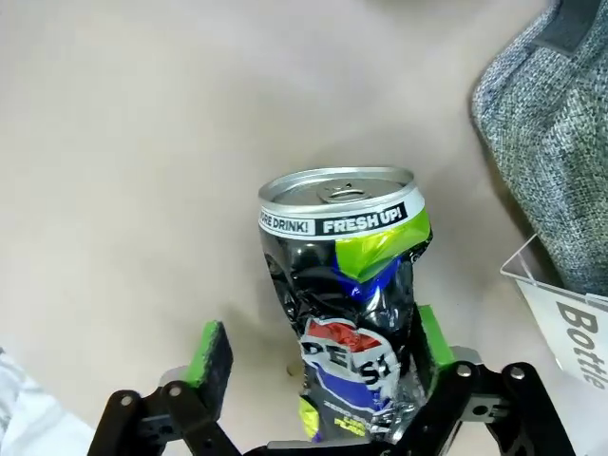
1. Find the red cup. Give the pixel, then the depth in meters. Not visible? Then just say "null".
null
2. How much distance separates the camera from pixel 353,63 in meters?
0.122
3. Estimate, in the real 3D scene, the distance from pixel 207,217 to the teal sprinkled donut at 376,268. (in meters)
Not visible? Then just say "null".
null
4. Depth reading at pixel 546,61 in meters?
0.086
